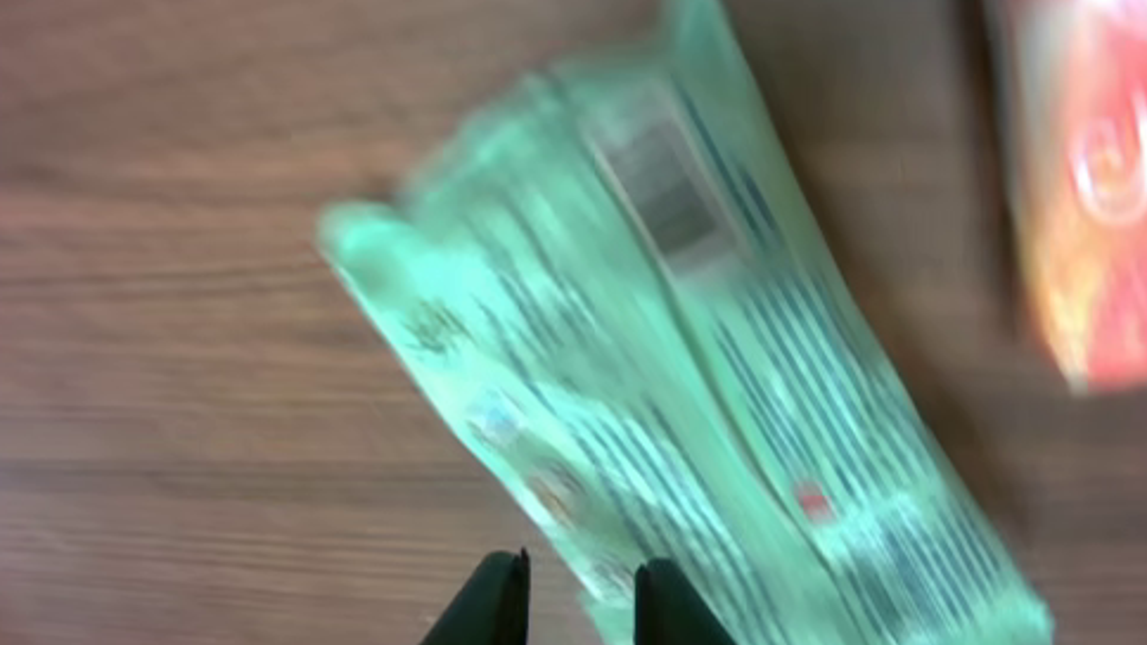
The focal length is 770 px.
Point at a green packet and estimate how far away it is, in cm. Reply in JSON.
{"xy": [591, 278], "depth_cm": 13.7}
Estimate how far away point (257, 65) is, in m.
0.15
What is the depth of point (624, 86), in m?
0.13
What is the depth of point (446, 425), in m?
0.17
